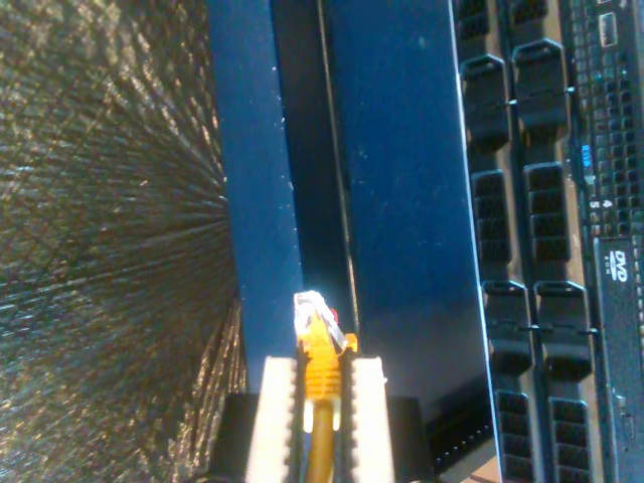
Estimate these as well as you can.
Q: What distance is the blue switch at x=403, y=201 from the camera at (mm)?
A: 492 mm.
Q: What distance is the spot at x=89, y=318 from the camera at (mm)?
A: 266 mm.
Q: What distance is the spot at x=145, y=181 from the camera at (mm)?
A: 290 mm.
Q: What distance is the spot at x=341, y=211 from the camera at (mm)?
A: 387 mm.
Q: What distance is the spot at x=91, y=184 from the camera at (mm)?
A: 270 mm.
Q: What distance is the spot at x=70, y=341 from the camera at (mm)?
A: 260 mm.
